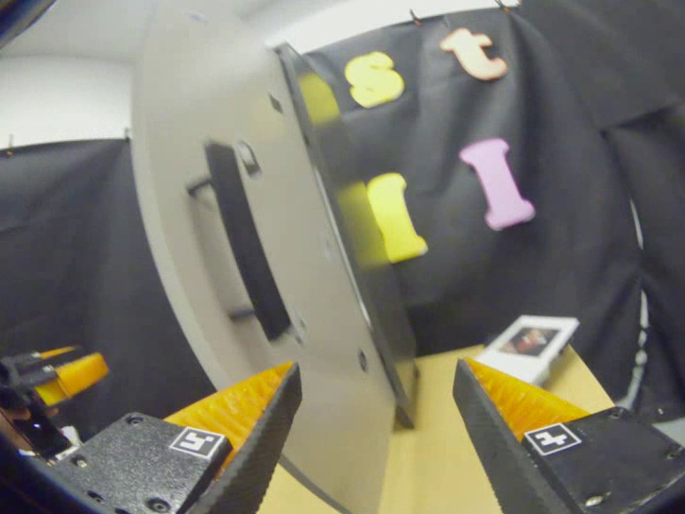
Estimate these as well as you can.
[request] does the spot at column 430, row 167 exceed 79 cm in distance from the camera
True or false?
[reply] true
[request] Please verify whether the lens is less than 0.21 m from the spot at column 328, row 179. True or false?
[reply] false
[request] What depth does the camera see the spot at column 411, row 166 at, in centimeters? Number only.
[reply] 102
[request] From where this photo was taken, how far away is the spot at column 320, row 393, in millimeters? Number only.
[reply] 283
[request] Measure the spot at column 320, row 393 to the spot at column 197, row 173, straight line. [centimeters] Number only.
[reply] 26
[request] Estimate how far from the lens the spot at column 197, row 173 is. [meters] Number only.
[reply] 0.21
